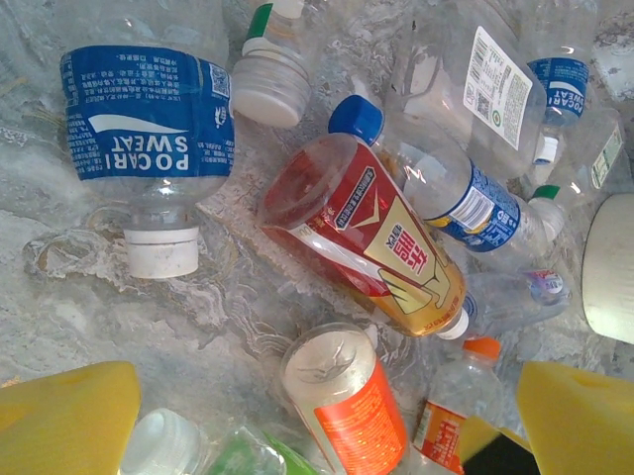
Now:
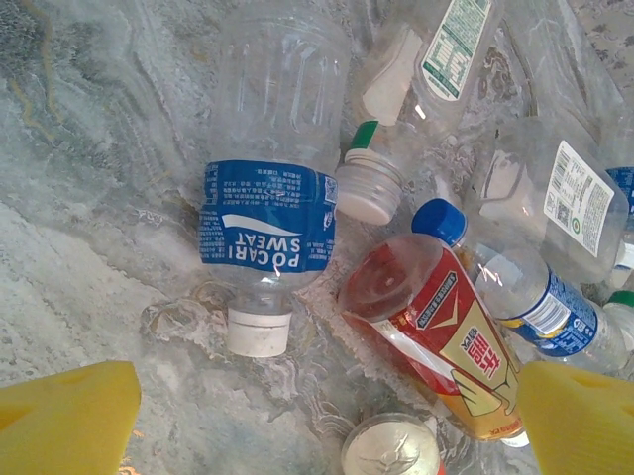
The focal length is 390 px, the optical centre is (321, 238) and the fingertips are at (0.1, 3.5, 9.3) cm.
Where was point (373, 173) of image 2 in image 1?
[274, 65]
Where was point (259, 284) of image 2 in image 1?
[148, 195]
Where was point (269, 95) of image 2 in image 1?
out of view
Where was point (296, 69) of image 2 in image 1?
out of view
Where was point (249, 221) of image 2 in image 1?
[120, 119]
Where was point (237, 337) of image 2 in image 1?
[136, 260]
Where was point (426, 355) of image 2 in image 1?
[350, 257]
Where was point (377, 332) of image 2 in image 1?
[302, 244]
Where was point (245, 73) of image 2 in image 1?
out of view
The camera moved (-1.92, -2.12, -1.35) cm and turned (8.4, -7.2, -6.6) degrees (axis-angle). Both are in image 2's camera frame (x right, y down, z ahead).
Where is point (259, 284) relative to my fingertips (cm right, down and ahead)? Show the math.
Match in image 1: (148, 195)
Lens distortion: small
With the camera's turn undone = (148, 195) rotated by (-8.4, 7.2, 6.6) degrees = (207, 237)
Shift in x = 207 - 259 = -52 px
Pixels from centre = 207 - 321 = -114 px
Depth = (focal length * move right - pixels from centre * move ahead) / shift = (390 * (-1.92) - (-114) * (-1.35)) / (-52) = (-748.8 - 153.9) / (-52) = -902.7 / (-52) = 17.4 cm
Right of the camera = (x - centre x) * depth / focal length = (259 - 321) * 17.4 / 390 = -2.8 cm
Down from the camera = (y - centre y) * depth / focal length = (284 - 238) * 17.4 / 390 = 2.1 cm
From the fingertips = (right, down, depth) - fingertips = (-2.8, 2.1, 17.4) - (0.1, 3.5, 9.3) = (-2.9, -1.4, 8.1) cm
Between the fingers? no
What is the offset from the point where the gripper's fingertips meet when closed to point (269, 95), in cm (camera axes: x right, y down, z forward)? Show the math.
Match in image 1: out of view, so can't triangulate
Depth by eye ≈ 17.3 cm
Right of the camera = (x - centre x) * depth / focal length = (269 - 321) * 17.3 / 390 = -2.3 cm
Down from the camera = (y - centre y) * depth / focal length = (95 - 238) * 17.3 / 390 = -6.3 cm
From the fingertips = (right, down, depth) - fingertips = (-2.3, -6.3, 17.3) - (0.1, 3.5, 9.3) = (-2.4, -9.8, 8.0) cm
Between the fingers? no
